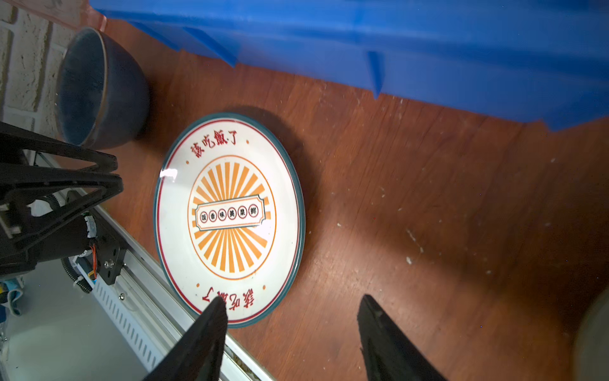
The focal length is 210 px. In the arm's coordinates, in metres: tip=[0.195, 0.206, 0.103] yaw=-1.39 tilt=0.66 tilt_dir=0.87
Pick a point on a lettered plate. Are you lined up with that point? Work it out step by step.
Lettered plate: pixel (229, 205)
Where the gripper would land, going straight down: (341, 251)
Offset right in the picture ≈ -0.120 m
Offset up in the picture ≈ 0.034 m
Picture right, in the arm's axes = (cos(yaw), sin(yaw)) = (cos(-1.39), sin(-1.39)) = (0.180, -0.984)
Picture up, in the arm's axes = (-sin(yaw), cos(yaw)) = (0.984, 0.180)
Move = offset right × picture right + offset up × picture up = -0.120 × (0.180, -0.984) + 0.034 × (0.984, 0.180) = (0.012, 0.124) m
Goal = tip + move = (0.195, 0.206) + (0.012, 0.124) = (0.207, 0.330) m
Distance to move = √(0.012² + 0.124²) = 0.125 m
Lined up (within 0.02 m)? 0.125 ≥ 0.02, so no
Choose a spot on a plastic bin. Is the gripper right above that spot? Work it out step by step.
Plastic bin: pixel (512, 60)
Where the gripper would land, going straight down: (341, 251)
Offset right in the picture ≈ 0.078 m
Offset up in the picture ≈ 0.088 m
Picture right, in the arm's axes = (cos(yaw), sin(yaw)) = (cos(-1.39), sin(-1.39)) = (0.180, -0.984)
Picture up, in the arm's axes = (-sin(yaw), cos(yaw)) = (0.984, 0.180)
Move = offset right × picture right + offset up × picture up = 0.078 × (0.180, -0.984) + 0.088 × (0.984, 0.180) = (0.101, -0.061) m
Goal = tip + move = (0.195, 0.206) + (0.101, -0.061) = (0.296, 0.145) m
Distance to move = √(0.101² + (-0.061)²) = 0.118 m
Lined up (within 0.02 m)? 0.118 ≥ 0.02, so no
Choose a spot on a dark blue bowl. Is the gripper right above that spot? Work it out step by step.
Dark blue bowl: pixel (102, 102)
Where the gripper would land, going straight down: (341, 251)
Offset right in the picture ≈ -0.247 m
Offset up in the picture ≈ 0.141 m
Picture right, in the arm's axes = (cos(yaw), sin(yaw)) = (cos(-1.39), sin(-1.39)) = (0.180, -0.984)
Picture up, in the arm's axes = (-sin(yaw), cos(yaw)) = (0.984, 0.180)
Move = offset right × picture right + offset up × picture up = -0.247 × (0.180, -0.984) + 0.141 × (0.984, 0.180) = (0.094, 0.268) m
Goal = tip + move = (0.195, 0.206) + (0.094, 0.268) = (0.289, 0.474) m
Distance to move = √(0.094² + 0.268²) = 0.284 m
Lined up (within 0.02 m)? 0.284 ≥ 0.02, so no
